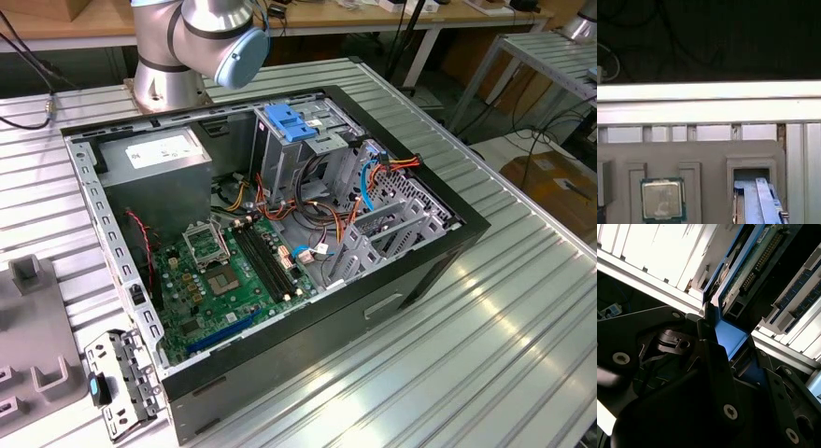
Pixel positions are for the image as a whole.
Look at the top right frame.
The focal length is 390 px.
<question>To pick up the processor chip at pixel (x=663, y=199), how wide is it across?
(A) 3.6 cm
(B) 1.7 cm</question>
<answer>A</answer>
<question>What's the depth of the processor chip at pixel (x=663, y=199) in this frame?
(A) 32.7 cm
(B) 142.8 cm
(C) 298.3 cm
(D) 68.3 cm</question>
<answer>A</answer>
